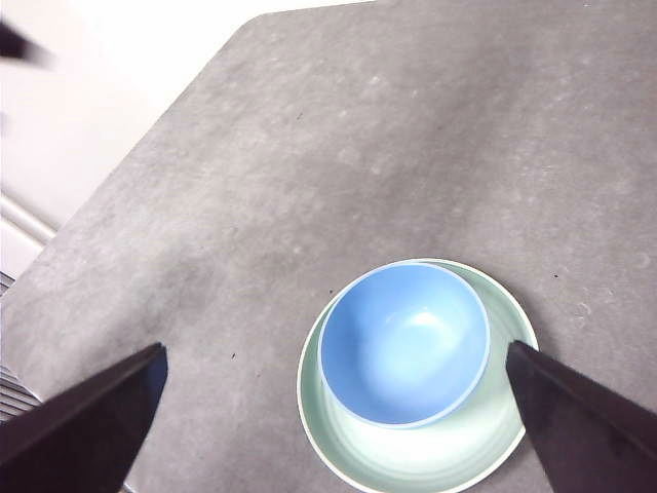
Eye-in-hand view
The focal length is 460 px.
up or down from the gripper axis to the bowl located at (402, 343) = Down.
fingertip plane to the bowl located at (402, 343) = 24 centimeters.
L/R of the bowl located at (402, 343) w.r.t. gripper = Right.
